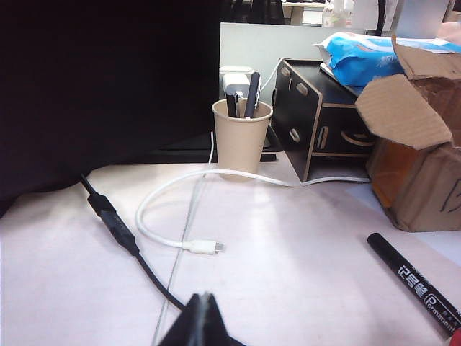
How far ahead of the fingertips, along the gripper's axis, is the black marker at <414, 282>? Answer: 5.5in
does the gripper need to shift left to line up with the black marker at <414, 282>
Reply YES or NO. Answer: NO
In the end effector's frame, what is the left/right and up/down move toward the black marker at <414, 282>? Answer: right 6.4in, down 5.5in
